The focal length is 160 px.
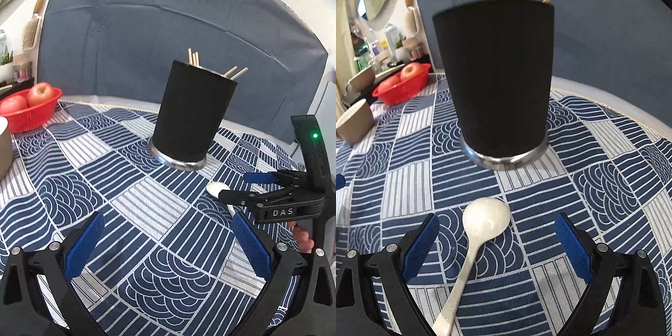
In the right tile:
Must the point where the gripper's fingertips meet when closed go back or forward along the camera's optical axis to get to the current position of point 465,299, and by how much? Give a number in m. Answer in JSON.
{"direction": "back", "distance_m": 0.033}

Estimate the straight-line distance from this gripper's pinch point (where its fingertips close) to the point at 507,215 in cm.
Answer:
1.0

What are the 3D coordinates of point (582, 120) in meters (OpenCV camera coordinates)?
(0.126, -0.076, 0.224)

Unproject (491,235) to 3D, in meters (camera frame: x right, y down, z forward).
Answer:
(-0.010, 0.054, 0.121)

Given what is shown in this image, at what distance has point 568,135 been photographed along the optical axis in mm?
204

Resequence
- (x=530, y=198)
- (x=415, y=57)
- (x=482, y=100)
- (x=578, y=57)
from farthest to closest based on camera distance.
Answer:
(x=415, y=57) > (x=578, y=57) > (x=530, y=198) > (x=482, y=100)

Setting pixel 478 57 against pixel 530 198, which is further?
pixel 530 198

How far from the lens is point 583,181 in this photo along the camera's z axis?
159mm

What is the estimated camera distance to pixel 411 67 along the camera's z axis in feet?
0.981

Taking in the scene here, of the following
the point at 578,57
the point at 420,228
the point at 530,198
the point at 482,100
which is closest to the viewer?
the point at 420,228

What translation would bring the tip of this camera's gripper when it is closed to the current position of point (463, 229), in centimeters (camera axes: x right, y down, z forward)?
(-3.1, 1.6, 0.7)

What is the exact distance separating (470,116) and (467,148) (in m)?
0.054

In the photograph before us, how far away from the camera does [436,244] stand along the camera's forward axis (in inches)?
4.97

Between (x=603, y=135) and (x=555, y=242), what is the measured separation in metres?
0.174

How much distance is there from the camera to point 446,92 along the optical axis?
318mm

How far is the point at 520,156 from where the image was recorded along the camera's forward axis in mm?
173

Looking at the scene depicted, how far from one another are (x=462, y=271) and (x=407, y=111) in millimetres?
321

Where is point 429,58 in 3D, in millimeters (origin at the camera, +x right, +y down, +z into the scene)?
(-283, -427, 461)

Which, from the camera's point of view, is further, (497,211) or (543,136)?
(543,136)

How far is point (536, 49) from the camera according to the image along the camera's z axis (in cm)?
9.1

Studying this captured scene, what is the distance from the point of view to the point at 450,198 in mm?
156

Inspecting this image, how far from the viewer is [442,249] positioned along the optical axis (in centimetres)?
12.3

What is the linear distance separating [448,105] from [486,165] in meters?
0.177

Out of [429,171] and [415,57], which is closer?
[429,171]

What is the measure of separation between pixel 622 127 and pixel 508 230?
25.5cm

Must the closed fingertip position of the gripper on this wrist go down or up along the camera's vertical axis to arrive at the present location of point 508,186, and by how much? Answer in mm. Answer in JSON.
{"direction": "up", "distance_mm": 21}

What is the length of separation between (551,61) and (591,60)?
24.8 centimetres
